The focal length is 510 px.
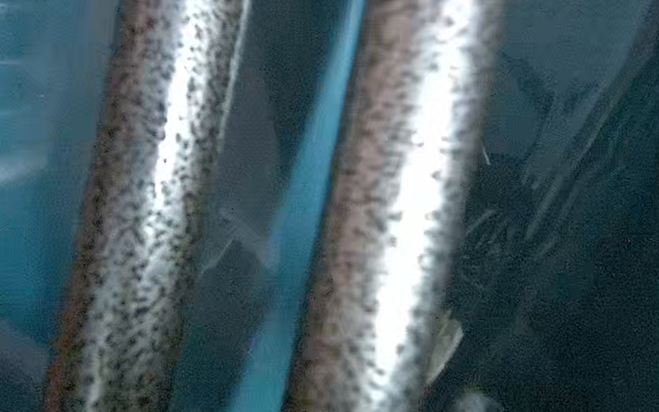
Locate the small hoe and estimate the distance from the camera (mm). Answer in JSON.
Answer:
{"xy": [388, 176], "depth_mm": 71}

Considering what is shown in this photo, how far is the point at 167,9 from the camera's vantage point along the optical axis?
0.257 ft

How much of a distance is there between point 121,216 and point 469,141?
0.056 meters

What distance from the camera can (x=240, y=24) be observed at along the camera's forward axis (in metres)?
0.085

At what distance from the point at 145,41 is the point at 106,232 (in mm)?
30

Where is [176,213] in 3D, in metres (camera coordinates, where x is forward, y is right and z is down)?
(0.084, -0.026, 0.001)

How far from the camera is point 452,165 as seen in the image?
0.071 metres

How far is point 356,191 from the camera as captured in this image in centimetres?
7.2

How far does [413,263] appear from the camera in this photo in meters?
0.072

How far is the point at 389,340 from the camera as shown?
0.073 meters

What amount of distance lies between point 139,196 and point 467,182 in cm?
5.1

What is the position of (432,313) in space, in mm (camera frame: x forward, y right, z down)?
(75, 14, 14)

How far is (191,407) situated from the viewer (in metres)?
0.170

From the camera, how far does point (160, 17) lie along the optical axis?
0.257ft
